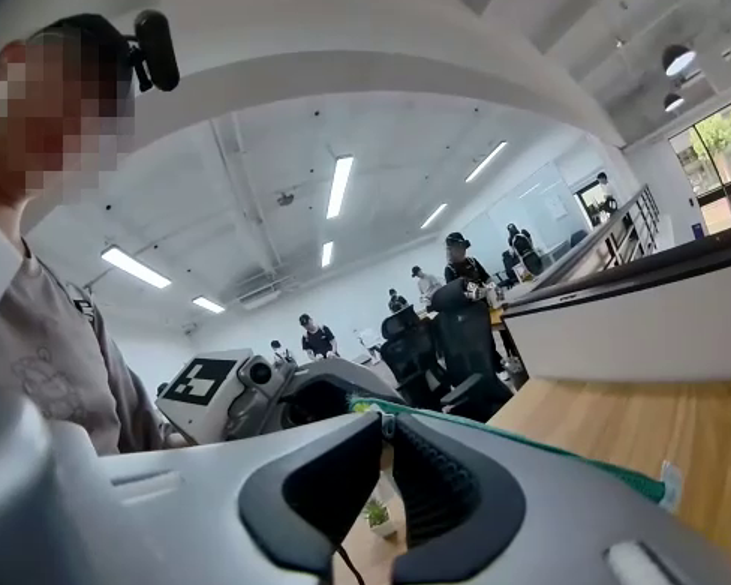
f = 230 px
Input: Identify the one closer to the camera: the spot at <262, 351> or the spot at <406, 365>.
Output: The spot at <406, 365>.
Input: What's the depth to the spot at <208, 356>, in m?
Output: 0.20 m.
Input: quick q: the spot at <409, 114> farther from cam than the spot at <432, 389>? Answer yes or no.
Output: Yes.
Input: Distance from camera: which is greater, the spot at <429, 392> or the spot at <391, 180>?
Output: The spot at <391, 180>.
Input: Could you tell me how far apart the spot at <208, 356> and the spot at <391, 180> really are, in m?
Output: 5.22 m.
